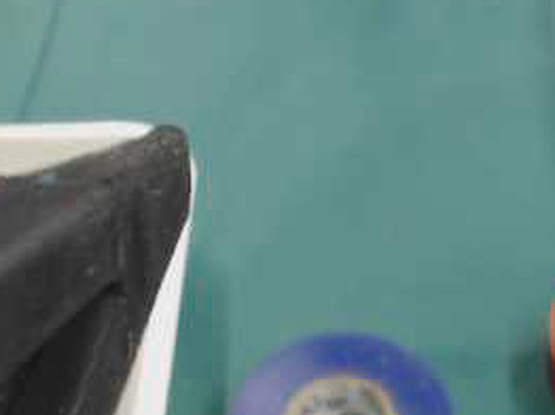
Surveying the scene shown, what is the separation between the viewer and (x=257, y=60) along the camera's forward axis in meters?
0.643

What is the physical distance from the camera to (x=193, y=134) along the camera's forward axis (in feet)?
1.987

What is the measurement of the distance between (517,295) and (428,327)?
0.128 ft

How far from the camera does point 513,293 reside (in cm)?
52.5

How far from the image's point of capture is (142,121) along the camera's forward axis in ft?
2.014

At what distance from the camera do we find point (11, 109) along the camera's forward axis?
2.052 feet

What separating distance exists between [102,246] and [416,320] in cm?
39.6

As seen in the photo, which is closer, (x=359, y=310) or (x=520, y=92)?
(x=359, y=310)

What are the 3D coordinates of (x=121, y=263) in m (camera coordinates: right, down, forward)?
(-0.016, 0.006, 0.138)

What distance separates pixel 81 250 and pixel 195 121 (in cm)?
49.0

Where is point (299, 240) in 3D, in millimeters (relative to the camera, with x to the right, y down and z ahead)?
(9, 13, 553)

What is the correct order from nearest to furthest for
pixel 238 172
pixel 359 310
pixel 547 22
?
pixel 359 310 < pixel 238 172 < pixel 547 22

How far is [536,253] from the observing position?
21.27 inches

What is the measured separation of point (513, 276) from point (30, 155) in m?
0.197

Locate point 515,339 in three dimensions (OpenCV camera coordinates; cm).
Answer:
(9.0, 5.0, 50.8)

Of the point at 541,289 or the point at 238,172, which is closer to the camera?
the point at 541,289

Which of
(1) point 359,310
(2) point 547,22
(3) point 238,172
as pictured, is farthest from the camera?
(2) point 547,22

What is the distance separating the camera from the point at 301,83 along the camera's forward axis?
0.629 m

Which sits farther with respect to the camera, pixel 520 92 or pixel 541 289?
pixel 520 92

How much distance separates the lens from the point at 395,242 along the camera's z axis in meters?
0.550

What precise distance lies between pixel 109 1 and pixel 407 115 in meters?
0.175

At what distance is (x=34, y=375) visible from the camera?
0.460 feet

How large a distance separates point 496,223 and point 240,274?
0.352ft
